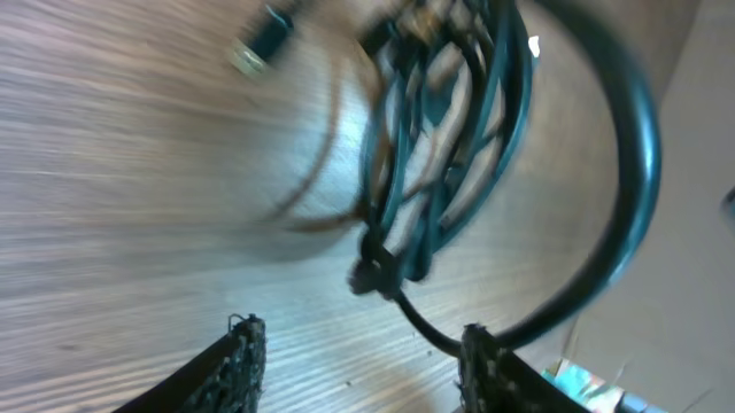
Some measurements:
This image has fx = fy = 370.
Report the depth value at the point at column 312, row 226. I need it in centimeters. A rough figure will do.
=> 22 cm, roughly.
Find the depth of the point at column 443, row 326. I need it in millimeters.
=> Looks like 384 mm.
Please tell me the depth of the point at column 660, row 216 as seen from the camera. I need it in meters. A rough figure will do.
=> About 0.74 m.
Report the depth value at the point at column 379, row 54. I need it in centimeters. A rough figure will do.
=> 22 cm from the camera.
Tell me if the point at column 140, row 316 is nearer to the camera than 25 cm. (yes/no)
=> yes
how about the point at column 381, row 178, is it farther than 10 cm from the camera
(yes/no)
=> yes
